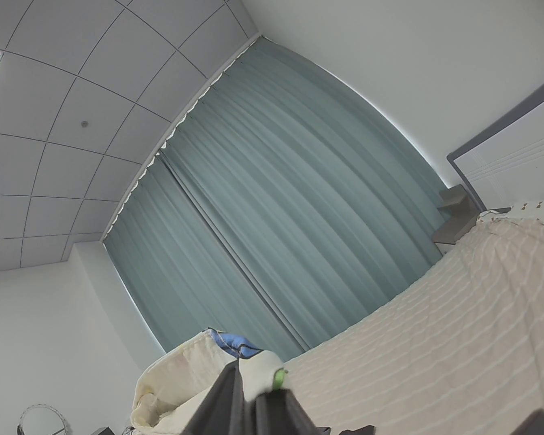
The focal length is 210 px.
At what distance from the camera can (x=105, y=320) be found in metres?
1.789

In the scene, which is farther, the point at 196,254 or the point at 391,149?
the point at 196,254

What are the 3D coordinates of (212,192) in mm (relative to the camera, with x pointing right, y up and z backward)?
(-560, 245, -1959)

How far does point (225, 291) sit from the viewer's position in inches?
73.39

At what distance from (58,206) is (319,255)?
2695mm

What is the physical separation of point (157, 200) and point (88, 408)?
2472 millimetres

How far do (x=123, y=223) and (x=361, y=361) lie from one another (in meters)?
2.907

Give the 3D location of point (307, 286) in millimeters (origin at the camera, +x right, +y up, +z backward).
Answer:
(306, -558, -1666)

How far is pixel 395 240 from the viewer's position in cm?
150.9

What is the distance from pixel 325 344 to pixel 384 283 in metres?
0.677

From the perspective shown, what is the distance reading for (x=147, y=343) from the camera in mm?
1950

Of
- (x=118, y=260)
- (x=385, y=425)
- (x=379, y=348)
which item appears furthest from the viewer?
(x=118, y=260)

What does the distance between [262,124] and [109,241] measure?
256.2 centimetres

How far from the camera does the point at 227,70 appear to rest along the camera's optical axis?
6.571 ft

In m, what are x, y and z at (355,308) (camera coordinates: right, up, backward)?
(0.700, -0.713, -1.549)

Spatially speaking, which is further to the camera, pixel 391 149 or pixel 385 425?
pixel 391 149

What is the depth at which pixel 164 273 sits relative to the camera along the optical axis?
6.853 feet

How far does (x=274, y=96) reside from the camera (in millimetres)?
1838

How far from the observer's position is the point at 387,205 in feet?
5.060

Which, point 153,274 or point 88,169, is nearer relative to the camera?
point 88,169

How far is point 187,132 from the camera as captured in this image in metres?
2.098

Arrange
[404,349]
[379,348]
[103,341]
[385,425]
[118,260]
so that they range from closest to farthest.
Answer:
[385,425], [404,349], [379,348], [103,341], [118,260]

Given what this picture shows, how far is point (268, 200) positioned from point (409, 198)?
1.130m
